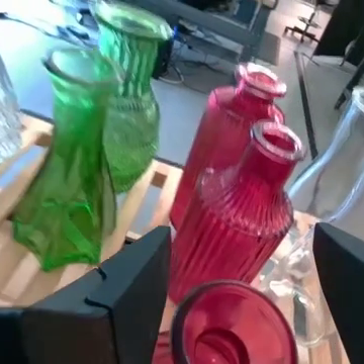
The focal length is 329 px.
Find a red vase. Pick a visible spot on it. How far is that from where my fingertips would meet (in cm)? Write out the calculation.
Where the fingertips would meet: pixel (244, 238), depth: about 10.9 cm
Red vase: pixel (227, 324), depth: about 11.1 cm
Ahead = object depth - fingertip depth = 11.1 - 10.9 = 0.2 cm
Right of the fingertips: about -0.6 cm
Down from the fingertips: about 3.0 cm
Straight-line distance = sqrt(ahead^2 + right^2 + down^2) = sqrt(0.2^2 + (-0.6)^2 + 3.0^2) = 3.1 cm
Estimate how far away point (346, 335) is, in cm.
8.4
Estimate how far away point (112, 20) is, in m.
0.194
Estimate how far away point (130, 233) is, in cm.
24.9
